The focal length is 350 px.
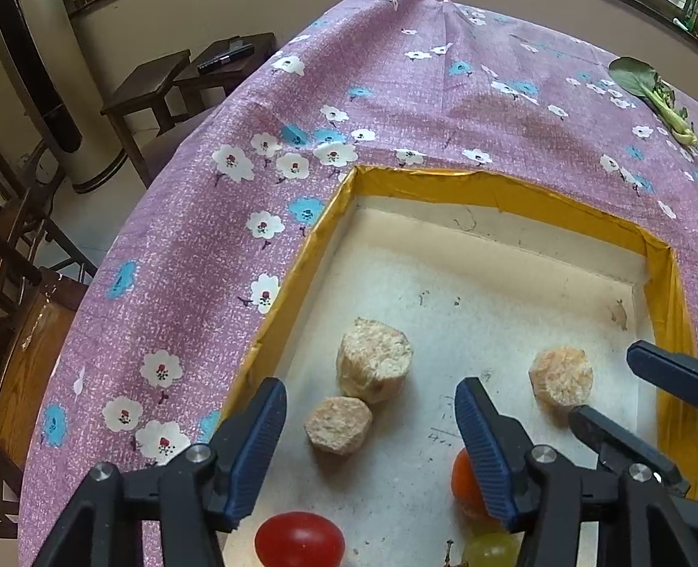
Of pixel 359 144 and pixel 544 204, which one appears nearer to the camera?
pixel 544 204

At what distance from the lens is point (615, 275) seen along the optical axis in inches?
6.42

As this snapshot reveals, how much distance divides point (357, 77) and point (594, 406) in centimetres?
30.9

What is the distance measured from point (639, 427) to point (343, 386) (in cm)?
15.4

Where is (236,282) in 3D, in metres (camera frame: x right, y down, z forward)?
(-0.058, -0.001, 0.174)

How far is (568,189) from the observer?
202 mm

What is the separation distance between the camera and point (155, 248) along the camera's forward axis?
0.494 ft

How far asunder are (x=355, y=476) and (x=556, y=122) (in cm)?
28.1

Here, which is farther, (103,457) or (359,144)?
(359,144)

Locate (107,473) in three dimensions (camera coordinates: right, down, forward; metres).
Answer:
(-0.061, 0.047, 0.062)

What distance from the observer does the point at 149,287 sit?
145 mm

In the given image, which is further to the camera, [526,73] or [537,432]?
[526,73]

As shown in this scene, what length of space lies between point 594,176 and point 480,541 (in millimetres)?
254

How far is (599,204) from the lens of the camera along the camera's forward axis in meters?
0.198

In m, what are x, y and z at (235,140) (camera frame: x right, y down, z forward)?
(-0.067, -0.084, 0.185)

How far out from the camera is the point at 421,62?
0.303 meters

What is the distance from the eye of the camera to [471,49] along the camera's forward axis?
0.980 feet

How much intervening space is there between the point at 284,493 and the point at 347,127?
233 mm

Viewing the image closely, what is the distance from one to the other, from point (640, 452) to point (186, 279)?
20.2 cm

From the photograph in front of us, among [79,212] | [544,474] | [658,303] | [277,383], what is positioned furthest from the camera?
[79,212]

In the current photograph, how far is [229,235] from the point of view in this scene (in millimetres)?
176

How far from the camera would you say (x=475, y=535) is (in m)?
0.110

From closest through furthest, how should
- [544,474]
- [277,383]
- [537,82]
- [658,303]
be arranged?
[544,474] → [277,383] → [658,303] → [537,82]
